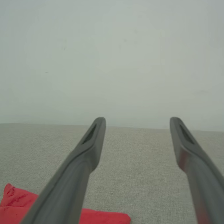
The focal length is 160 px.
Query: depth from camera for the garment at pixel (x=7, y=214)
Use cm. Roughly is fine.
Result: 26 cm
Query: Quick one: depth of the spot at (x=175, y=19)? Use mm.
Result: 520 mm
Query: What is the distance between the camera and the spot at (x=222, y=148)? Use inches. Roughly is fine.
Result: 14 in
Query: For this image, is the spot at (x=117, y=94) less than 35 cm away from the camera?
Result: no
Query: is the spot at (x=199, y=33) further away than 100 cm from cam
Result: no
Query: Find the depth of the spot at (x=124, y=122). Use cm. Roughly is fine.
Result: 72 cm
